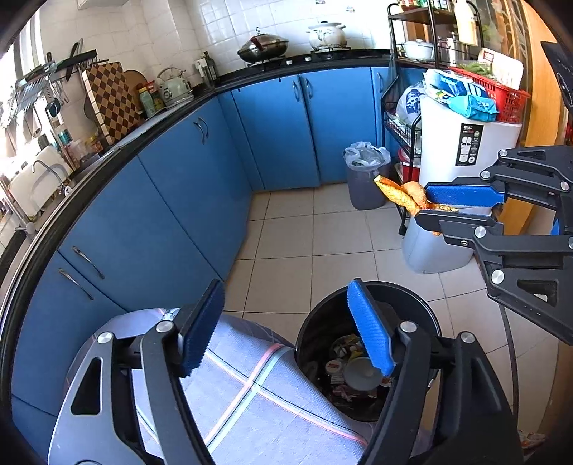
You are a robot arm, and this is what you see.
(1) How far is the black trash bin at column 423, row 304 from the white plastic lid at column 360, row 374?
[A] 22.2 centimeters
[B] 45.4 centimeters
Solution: [A] 22.2 centimeters
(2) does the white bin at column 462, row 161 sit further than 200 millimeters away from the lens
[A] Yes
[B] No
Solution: [A] Yes
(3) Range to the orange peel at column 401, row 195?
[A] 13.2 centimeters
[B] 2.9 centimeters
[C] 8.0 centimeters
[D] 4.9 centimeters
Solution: [A] 13.2 centimeters
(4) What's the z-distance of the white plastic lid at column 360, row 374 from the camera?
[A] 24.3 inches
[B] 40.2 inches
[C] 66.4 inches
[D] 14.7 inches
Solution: [D] 14.7 inches
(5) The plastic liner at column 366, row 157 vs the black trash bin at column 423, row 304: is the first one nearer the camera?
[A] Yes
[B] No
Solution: [B] No
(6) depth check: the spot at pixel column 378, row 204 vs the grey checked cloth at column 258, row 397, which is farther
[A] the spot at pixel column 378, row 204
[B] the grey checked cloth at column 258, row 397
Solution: [A] the spot at pixel column 378, row 204
